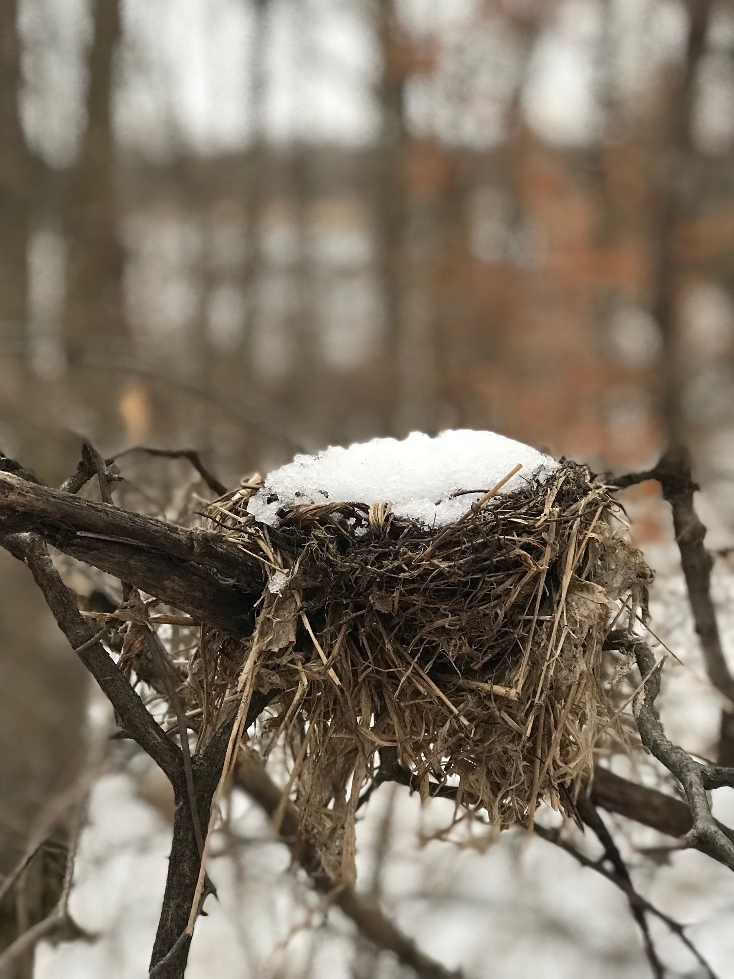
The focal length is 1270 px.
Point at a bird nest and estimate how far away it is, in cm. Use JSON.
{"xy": [430, 646], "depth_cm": 30.0}
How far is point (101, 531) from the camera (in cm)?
26.6
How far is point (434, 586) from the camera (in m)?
0.29
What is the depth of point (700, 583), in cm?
42.3
